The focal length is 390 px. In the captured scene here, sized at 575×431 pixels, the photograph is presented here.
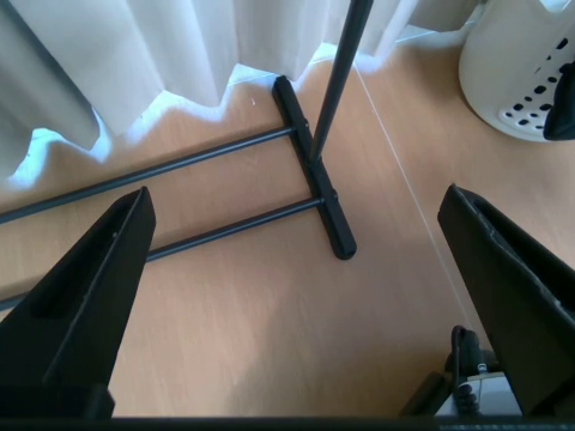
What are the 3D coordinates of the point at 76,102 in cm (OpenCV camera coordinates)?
(-35.7, -19.1, 64.3)

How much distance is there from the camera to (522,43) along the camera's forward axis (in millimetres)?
665

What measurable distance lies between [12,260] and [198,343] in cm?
39.7

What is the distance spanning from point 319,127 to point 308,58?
25.5cm

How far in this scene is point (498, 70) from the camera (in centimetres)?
74.2

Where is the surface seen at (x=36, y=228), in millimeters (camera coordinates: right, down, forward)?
(-496, 25, 751)

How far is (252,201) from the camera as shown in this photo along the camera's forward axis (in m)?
0.786

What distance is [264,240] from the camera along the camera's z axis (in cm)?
76.2

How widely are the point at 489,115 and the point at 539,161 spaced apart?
0.489 ft

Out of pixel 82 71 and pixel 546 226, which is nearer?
pixel 82 71

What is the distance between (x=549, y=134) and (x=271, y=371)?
59.7 cm

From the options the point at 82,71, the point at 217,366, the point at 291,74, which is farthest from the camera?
the point at 291,74

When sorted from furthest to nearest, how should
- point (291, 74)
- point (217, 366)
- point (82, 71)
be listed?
point (291, 74)
point (217, 366)
point (82, 71)

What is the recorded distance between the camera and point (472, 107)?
85.9 centimetres

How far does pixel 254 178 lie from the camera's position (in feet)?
2.623

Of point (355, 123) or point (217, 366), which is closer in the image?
point (217, 366)

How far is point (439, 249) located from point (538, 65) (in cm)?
35.3

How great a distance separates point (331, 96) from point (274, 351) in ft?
1.473

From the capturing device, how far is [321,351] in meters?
0.711

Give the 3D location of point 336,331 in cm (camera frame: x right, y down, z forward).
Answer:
(8.8, 21.1, 72.2)

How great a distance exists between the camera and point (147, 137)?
0.817 meters

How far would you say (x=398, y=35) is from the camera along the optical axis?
82.5 cm
